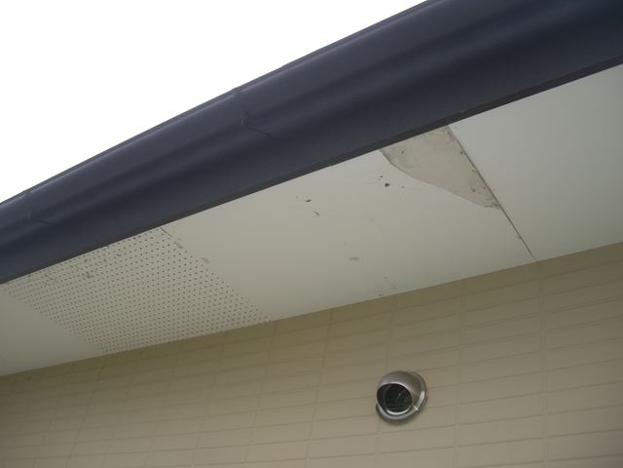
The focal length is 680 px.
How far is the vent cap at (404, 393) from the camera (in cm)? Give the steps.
Edge pixels: (401, 370), (401, 422)
True size ≈ 13.9 cm
Size in the image = 422 − 370 = 52 px
Distance from the camera = focal length × true size ÷ size in the image = 680 × 13.9 ÷ 52 = 181.8 cm
